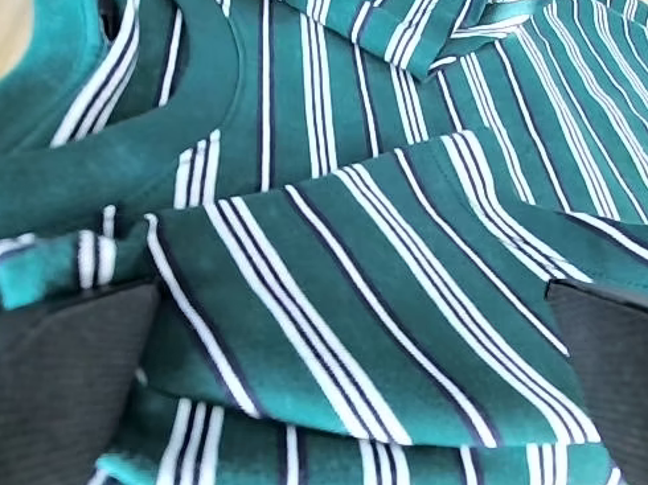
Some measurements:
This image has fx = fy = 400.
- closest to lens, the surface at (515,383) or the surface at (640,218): The surface at (515,383).
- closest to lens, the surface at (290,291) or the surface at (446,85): The surface at (290,291).
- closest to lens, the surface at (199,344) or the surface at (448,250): The surface at (199,344).
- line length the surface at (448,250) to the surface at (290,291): 5.9 cm.
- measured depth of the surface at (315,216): 12.7 cm.
